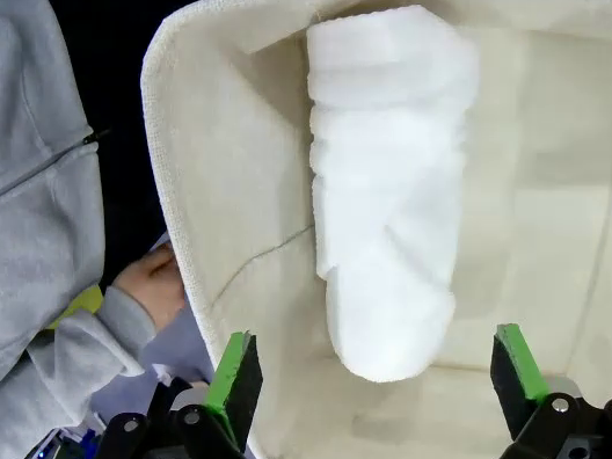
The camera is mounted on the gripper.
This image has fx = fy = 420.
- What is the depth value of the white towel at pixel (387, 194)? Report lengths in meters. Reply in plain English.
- The depth of the white towel at pixel (387, 194) is 0.197 m.
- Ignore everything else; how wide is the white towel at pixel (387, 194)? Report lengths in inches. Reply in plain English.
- For the white towel at pixel (387, 194), the width is 3.0 in.
